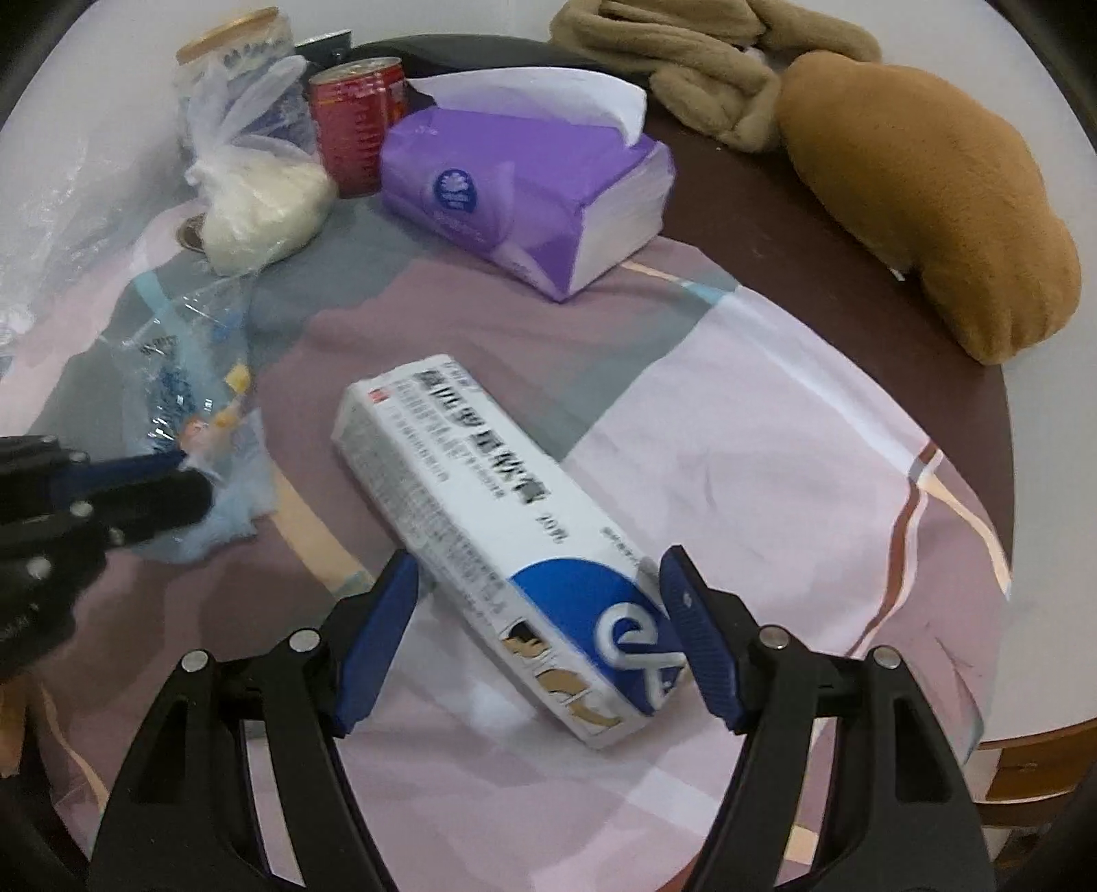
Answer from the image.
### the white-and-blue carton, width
0.050 m

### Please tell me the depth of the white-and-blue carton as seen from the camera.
0.110 m

